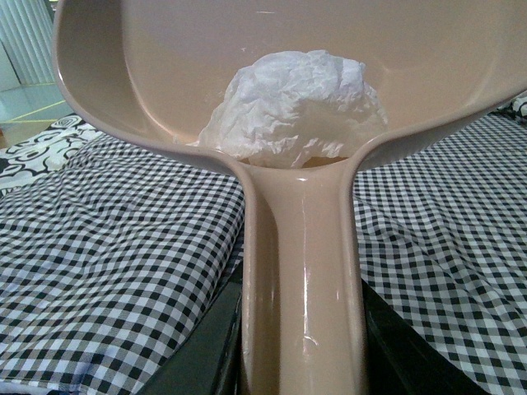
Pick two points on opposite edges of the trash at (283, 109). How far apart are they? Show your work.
Actual size: about 7.7 cm
Opposite edges: (213, 112), (382, 107)
Size in the image = sqrt((382 - 213)^2 + (112 - 107)^2) = 169 px
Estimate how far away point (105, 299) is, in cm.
37.9
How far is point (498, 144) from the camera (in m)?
0.879
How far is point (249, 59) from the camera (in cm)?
18.3
